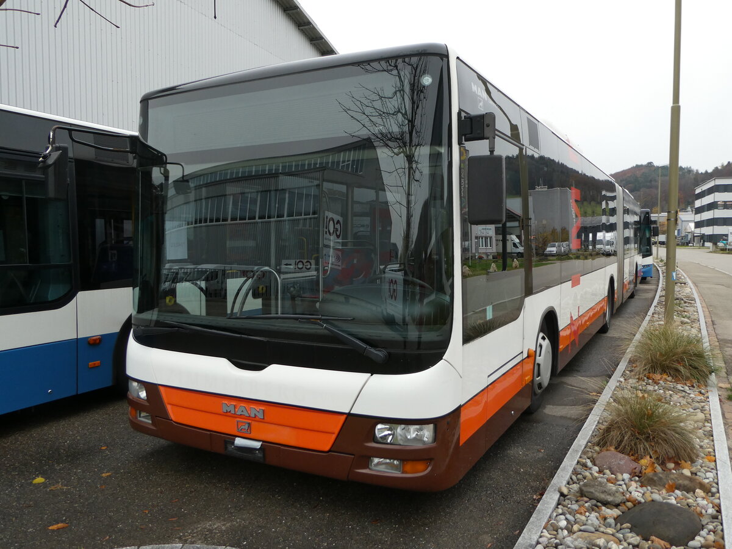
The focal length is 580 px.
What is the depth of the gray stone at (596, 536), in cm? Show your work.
Edges: (573, 537), (617, 538)
Real size ≈ 25.4 cm
Apparent size = √((617 - 573)² + (538 - 537)²) = 44 px
Distance = focal length × real size / apparent size = 580 × 25.4 / 44 = 334.8 cm
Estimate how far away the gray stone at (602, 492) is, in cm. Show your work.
Edges: (581, 484), (625, 500)
Real size ≈ 31.6 cm
Apparent size = √((625 - 581)² + (500 - 484)²) = 47 px
Distance = focal length × real size / apparent size = 580 × 31.6 / 47 = 390.0 cm
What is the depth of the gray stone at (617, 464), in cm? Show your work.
Edges: (594, 457), (641, 470)
Real size ≈ 37.2 cm
Apparent size = √((641 - 594)² + (470 - 457)²) = 49 px
Distance = focal length × real size / apparent size = 580 × 37.2 / 49 = 440.3 cm
